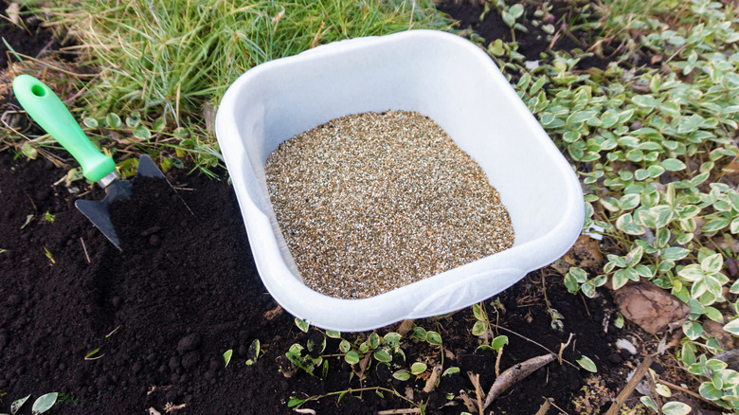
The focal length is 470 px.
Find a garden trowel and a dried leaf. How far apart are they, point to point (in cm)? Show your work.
Garden trowel: pixel (80, 151), depth ≈ 36.2 cm
Dried leaf: pixel (651, 307), depth ≈ 38.1 cm
Offset across the image ≈ 46.5 cm
Depth offset = 38.1 − 36.2 = 1.9 cm
Straight-line distance = √(offset across the image² + depth offset²) = √(46.5² + 1.9²) = 46.5 cm
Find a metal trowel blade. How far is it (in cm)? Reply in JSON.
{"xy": [115, 195], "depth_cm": 39.6}
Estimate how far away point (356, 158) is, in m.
0.441
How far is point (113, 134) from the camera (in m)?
0.450
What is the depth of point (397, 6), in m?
0.537
